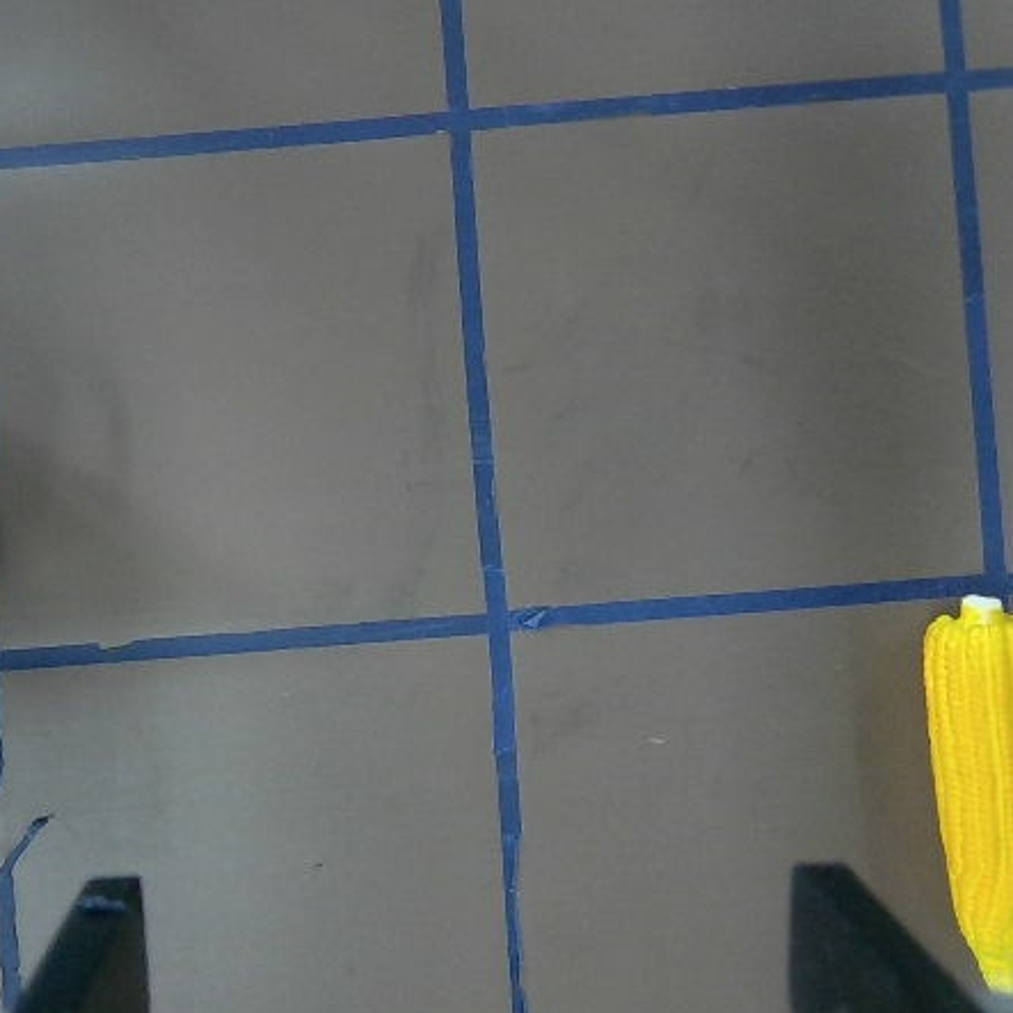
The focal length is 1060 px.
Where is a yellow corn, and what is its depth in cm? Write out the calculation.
Pixel: (988, 659)
Edge pixels: (983, 598), (1012, 993)
Size in the image = √((1012 − 983)² + (993 − 598)²) = 396 px
Physical size ≈ 18.0 cm
Distance = focal length × physical size / size in the image = 1060 × 18.0 / 396 = 48.2 cm
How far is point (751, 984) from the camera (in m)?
0.50
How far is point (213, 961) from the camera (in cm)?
50.6
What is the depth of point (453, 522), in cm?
50.3
